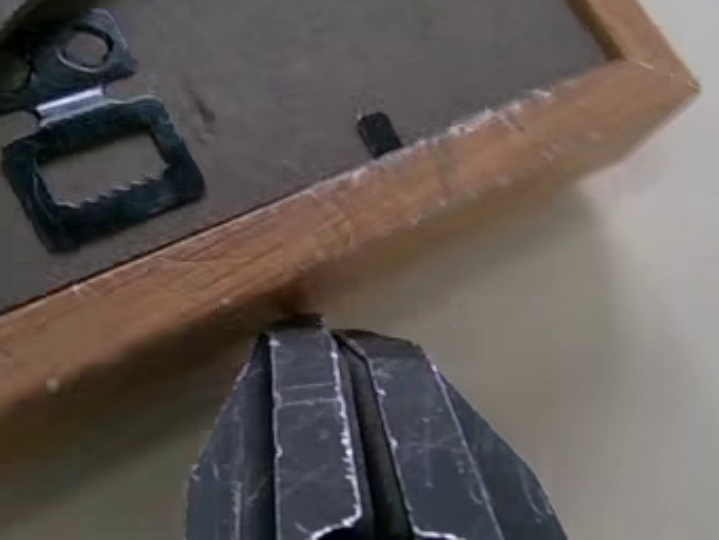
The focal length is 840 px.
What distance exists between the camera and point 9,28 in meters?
0.105

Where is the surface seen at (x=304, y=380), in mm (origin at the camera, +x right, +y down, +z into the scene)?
(-5, 11, 79)

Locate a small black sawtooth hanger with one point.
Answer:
(98, 174)

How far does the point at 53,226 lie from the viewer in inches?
3.79

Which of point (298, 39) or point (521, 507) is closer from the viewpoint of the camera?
point (521, 507)

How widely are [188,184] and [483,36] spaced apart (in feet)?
0.181

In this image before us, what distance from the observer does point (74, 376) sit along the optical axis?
0.088 m

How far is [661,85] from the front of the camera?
136mm

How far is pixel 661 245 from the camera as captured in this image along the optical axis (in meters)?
0.155

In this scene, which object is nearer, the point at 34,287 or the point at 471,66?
the point at 34,287

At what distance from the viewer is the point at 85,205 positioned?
9.9 centimetres

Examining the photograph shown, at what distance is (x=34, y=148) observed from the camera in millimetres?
100

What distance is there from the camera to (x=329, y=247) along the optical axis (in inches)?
4.11

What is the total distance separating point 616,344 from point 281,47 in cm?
7.3

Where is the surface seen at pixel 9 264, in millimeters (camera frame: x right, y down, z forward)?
(-40, -1, 92)

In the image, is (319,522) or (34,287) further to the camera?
(34,287)

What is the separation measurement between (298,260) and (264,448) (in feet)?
0.113

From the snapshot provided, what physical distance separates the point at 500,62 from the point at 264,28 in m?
0.036
